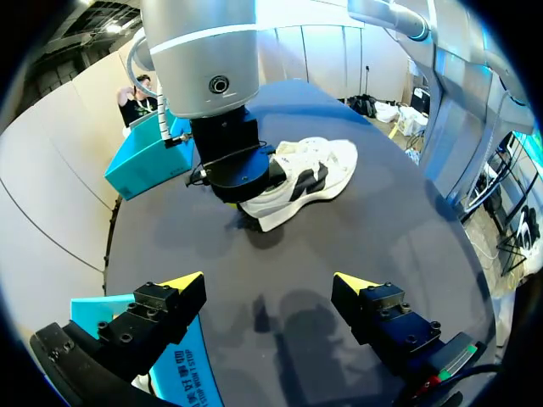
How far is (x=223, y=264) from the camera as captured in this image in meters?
0.327

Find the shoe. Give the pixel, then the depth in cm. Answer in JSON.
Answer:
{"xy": [310, 174], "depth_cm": 31.8}

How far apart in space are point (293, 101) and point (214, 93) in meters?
0.717

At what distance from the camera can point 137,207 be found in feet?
1.564

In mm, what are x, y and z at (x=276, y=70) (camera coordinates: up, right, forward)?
(1683, 77, 1735)

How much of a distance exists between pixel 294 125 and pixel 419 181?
0.433 metres

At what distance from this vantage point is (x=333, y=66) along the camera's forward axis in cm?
166.5

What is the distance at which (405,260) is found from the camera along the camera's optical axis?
0.260m

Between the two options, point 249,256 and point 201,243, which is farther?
point 201,243

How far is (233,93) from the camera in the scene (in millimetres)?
123

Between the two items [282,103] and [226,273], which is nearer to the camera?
[226,273]

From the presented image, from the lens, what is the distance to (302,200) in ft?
1.137

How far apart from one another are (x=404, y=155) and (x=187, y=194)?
2.117 ft

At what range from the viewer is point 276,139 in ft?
1.744

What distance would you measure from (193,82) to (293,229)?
298mm

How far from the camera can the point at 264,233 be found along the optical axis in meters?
0.351

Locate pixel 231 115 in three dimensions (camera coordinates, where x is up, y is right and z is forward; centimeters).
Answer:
(9.0, -3.8, 15.6)

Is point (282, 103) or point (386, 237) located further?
point (282, 103)
